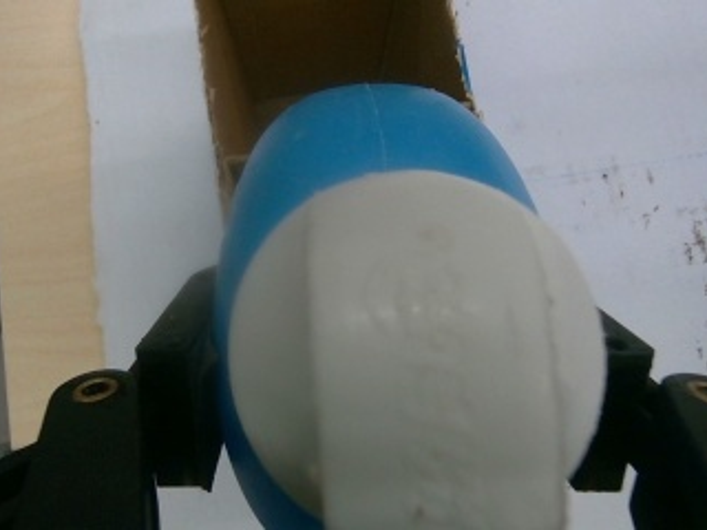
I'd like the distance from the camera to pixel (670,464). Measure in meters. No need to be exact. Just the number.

0.07

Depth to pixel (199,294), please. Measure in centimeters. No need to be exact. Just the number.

9

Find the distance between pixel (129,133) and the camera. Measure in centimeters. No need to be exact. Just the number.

34

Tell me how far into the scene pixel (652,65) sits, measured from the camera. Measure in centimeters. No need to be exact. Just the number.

36

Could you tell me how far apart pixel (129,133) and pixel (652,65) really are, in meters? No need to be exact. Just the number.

0.38

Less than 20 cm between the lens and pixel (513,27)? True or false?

False

